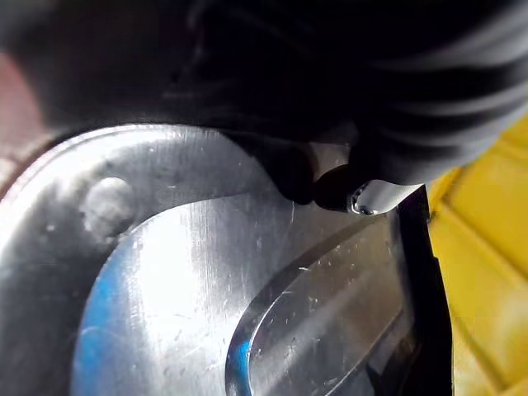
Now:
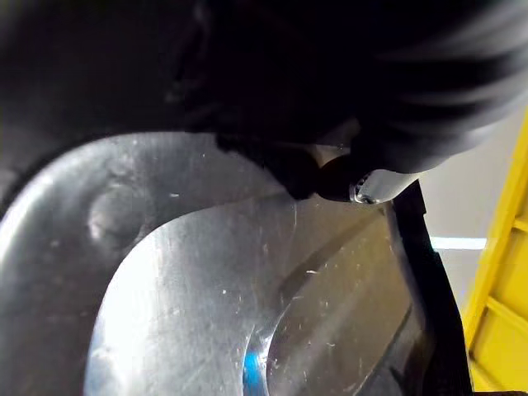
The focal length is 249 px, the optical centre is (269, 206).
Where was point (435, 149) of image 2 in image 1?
on the gripper
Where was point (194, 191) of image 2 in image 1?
moved
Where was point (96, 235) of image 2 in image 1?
moved
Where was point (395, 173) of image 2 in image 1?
on the gripper
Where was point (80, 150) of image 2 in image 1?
moved
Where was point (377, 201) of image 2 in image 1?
on the gripper
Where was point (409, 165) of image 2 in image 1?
on the gripper
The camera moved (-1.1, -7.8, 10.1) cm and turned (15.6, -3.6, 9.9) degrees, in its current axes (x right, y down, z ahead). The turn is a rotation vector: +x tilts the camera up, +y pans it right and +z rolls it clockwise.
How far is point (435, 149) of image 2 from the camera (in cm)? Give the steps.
Match in image 1: it moves with the camera, so can't triangulate
Depth ~ 6.8 cm
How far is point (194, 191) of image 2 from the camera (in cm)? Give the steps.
Match in image 1: it moved, so can't triangulate
Depth ~ 9.1 cm
